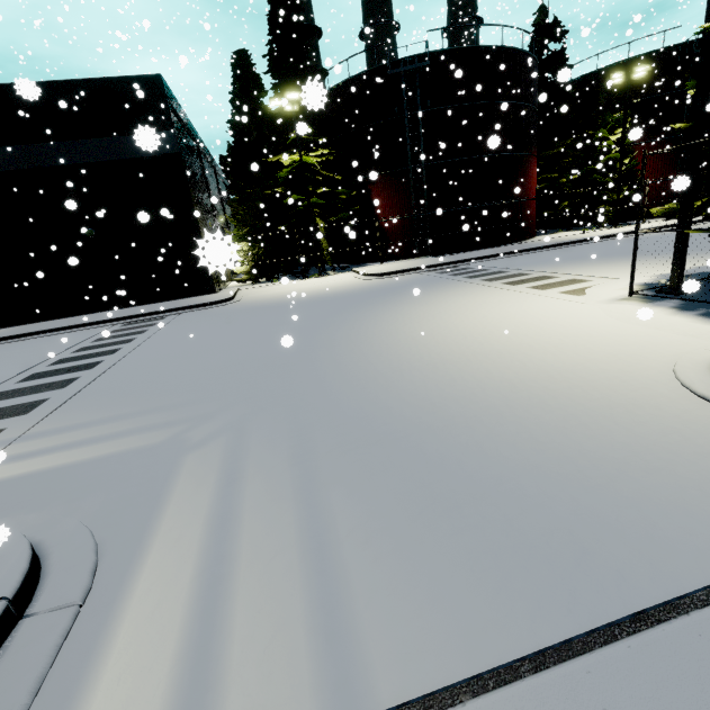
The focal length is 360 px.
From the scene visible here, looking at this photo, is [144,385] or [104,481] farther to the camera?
[144,385]

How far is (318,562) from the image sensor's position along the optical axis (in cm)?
289

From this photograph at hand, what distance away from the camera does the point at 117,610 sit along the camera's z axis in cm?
272

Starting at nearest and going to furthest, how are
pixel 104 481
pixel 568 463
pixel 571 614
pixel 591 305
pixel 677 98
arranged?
1. pixel 571 614
2. pixel 568 463
3. pixel 104 481
4. pixel 591 305
5. pixel 677 98

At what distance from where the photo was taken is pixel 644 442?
3722 millimetres

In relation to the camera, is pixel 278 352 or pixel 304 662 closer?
pixel 304 662

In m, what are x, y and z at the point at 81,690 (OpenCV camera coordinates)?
(-1.69, 2.08, 2.24)

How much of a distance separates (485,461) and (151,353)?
9848 mm

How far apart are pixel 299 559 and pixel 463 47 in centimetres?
2898

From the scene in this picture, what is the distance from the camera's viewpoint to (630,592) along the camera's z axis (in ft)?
7.66

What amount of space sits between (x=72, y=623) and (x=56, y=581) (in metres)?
0.50

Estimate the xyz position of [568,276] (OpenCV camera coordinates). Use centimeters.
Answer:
(757, -279, 1274)

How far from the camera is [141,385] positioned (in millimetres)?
7761

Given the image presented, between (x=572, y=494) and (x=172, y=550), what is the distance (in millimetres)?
3568

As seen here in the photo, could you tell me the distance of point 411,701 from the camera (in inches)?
83.9

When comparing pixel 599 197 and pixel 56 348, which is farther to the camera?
pixel 599 197

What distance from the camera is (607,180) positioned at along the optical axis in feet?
91.2

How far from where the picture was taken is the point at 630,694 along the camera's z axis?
1893mm

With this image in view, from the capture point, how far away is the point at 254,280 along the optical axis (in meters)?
25.2

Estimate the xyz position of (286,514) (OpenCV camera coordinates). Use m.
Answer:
(-0.66, 1.53, 3.45)

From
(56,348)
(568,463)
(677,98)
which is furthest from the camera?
(677,98)

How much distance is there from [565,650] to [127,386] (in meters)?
8.48

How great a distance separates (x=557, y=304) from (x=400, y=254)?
1847cm
